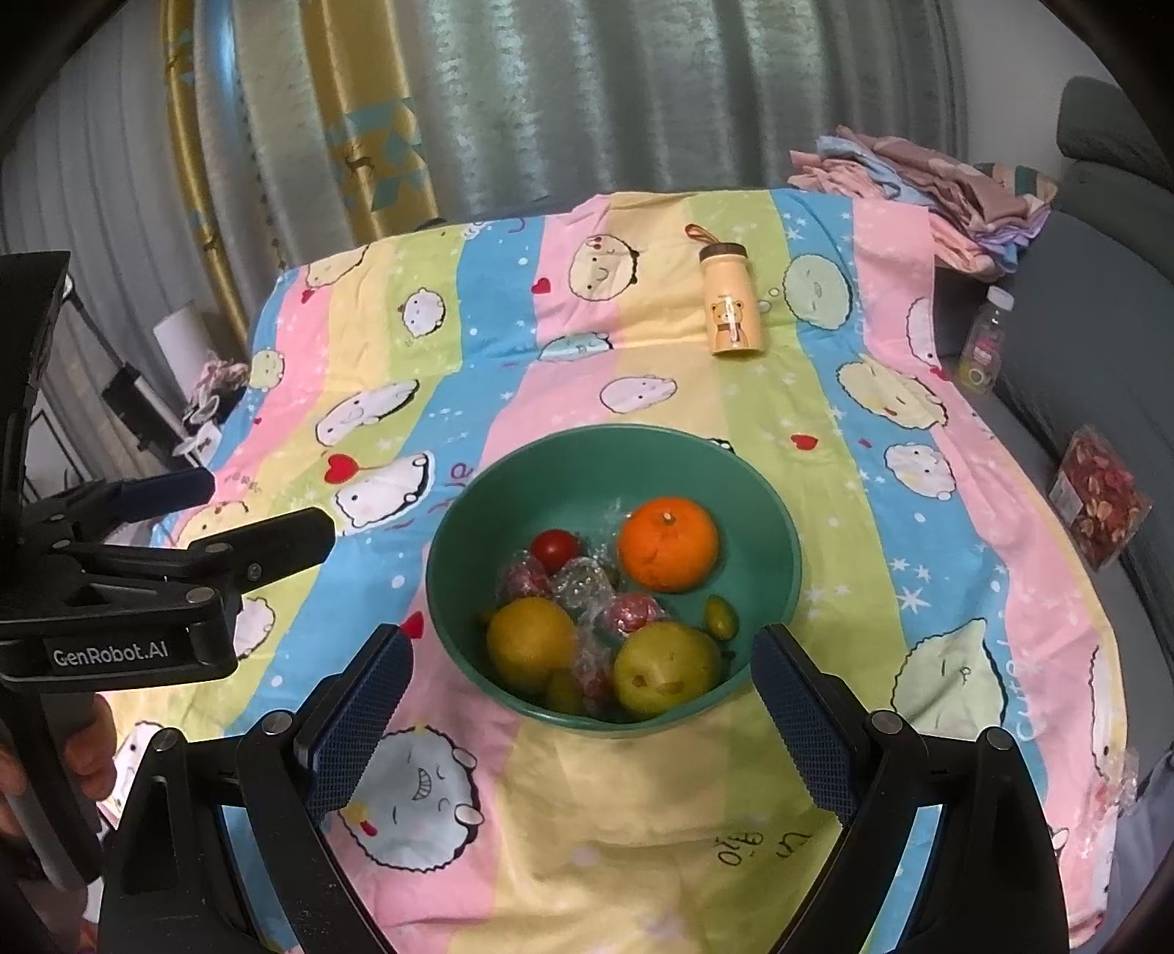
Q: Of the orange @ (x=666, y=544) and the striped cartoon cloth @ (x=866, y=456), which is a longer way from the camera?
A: the striped cartoon cloth
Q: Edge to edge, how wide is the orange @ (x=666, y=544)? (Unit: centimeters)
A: ~6.7 centimeters
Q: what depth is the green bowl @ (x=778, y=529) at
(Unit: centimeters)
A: ~24.3 centimeters
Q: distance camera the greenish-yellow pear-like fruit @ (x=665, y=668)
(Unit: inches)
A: ~8.3 inches
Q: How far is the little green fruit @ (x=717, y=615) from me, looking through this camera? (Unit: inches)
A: ~10.7 inches
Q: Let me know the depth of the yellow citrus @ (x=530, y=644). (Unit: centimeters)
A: ~23.6 centimeters
